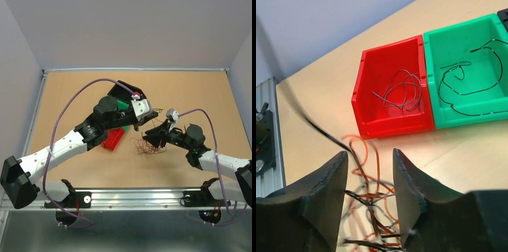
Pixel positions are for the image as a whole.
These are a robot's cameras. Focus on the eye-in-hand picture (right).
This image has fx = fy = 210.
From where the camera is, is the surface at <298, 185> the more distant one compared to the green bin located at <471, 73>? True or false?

False.

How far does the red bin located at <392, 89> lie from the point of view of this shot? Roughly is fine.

About 42 cm.

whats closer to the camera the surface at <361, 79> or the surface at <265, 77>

The surface at <361, 79>.

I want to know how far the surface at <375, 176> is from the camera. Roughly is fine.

About 32 cm.

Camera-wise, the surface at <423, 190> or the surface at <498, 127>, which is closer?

The surface at <423, 190>.

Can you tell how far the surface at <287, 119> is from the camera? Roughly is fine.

About 50 cm.

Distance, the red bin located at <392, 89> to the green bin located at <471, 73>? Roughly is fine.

About 15 cm.

